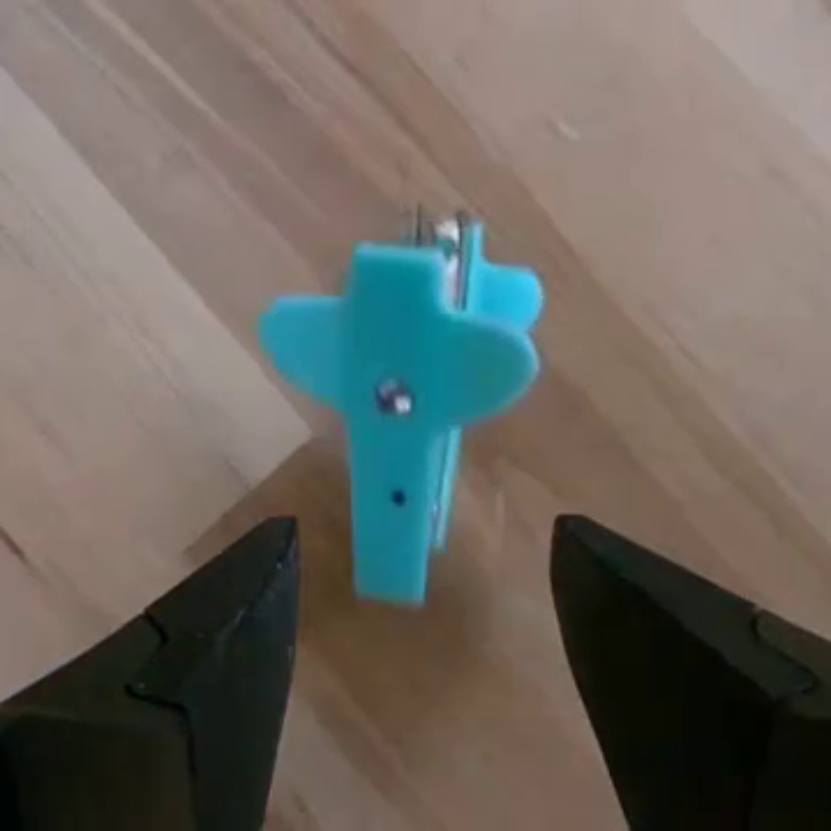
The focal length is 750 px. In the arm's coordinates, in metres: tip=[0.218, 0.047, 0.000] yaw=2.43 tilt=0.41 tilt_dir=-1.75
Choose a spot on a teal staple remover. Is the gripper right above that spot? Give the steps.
Teal staple remover: at (398, 391)
Spot straight below the gripper: (441, 545)
Gap right in the image ≈ -0.003 m
Gap up in the image ≈ 0.021 m
Image right, in the arm's axes = (cos(yaw), sin(yaw)) = (cos(2.43), sin(2.43)) = (-0.757, 0.653)
Image up, in the arm's axes = (-sin(yaw), cos(yaw)) = (-0.653, -0.757)
Move = gap right × image right + gap up × image up = -0.003 × (-0.757, 0.653) + 0.021 × (-0.653, -0.757) = (-0.011, -0.018) m
New position = tip + move = (0.218, 0.047) + (-0.011, -0.018) = (0.207, 0.029) m
Length of the move = √((-0.011)² + (-0.018)²) = 0.021 m
Lined up (within 0.02 m)? 0.021 ≥ 0.02, so no
